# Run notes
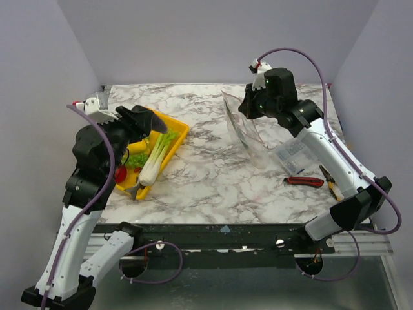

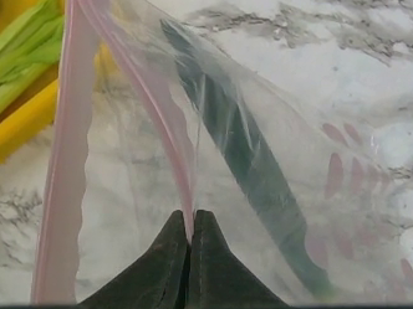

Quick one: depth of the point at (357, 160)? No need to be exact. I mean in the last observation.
Its depth is about 0.43 m.

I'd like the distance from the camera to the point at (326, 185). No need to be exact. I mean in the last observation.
It's about 0.43 m away.

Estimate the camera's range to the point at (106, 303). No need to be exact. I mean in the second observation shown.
Around 0.08 m.

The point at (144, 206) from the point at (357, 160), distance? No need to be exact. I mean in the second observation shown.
About 0.20 m.

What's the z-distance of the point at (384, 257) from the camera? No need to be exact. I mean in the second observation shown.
Around 0.41 m.

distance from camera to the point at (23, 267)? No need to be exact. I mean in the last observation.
The camera is 0.48 m from the point at (23, 267).

